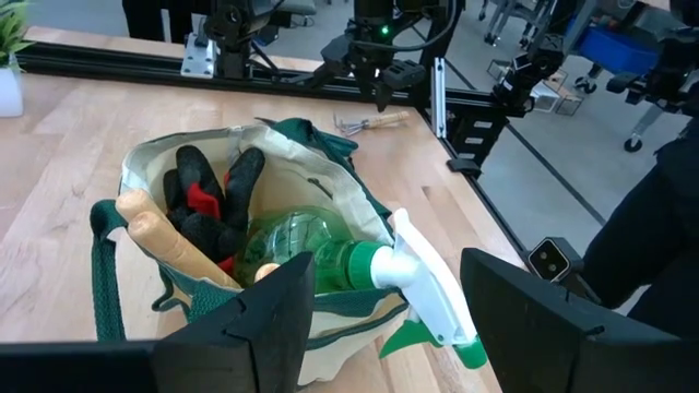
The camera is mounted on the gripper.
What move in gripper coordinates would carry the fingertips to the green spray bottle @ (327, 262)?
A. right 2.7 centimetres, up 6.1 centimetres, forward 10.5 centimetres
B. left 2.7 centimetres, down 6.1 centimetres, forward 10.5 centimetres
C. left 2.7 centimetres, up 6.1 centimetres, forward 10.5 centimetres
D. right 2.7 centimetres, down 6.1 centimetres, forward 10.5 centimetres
B.
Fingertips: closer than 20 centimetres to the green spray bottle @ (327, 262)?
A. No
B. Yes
B.
